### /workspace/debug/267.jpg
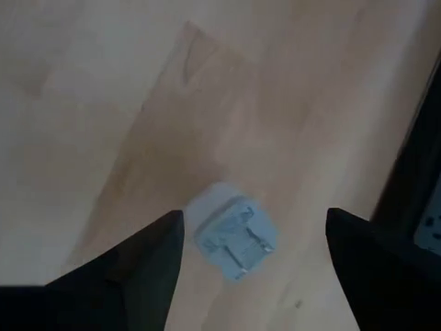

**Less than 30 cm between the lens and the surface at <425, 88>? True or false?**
True

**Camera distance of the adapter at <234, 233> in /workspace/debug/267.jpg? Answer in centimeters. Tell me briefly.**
Around 13.6 cm.

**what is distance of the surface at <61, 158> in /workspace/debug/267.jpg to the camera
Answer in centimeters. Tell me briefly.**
I'd estimate 14.0 cm.

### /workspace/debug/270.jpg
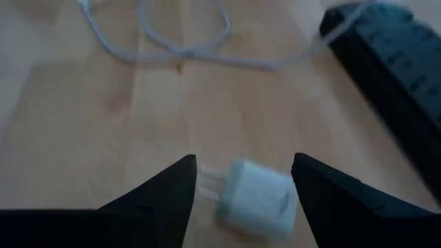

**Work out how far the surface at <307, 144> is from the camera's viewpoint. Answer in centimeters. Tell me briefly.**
Depth: 17.1 cm.

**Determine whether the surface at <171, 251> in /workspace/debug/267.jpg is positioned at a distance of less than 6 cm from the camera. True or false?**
False

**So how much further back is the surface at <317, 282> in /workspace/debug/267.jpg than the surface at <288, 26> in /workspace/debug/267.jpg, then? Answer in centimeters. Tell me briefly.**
Depth difference is 3.3 cm.

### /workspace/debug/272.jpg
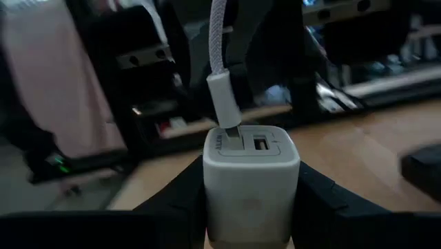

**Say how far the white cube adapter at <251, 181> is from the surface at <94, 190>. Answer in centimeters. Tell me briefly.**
Around 46.8 cm, point to point.

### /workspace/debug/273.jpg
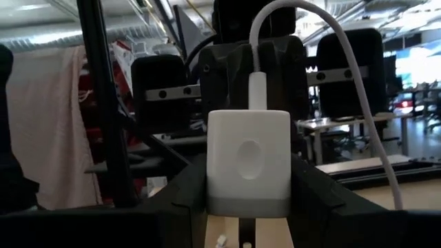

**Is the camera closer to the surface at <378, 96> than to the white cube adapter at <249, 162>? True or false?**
False

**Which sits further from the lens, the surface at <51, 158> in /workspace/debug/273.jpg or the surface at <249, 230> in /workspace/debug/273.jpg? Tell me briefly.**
I think the surface at <51, 158> in /workspace/debug/273.jpg.

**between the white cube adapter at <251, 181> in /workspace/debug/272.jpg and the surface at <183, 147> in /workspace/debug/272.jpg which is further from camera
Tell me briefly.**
Looks like the surface at <183, 147> in /workspace/debug/272.jpg.

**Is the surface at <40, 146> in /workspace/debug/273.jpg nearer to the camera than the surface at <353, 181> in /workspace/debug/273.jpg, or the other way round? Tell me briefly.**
The surface at <353, 181> in /workspace/debug/273.jpg sits closer.

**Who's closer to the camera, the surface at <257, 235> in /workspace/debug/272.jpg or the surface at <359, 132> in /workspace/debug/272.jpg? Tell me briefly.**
The surface at <257, 235> in /workspace/debug/272.jpg is closest.

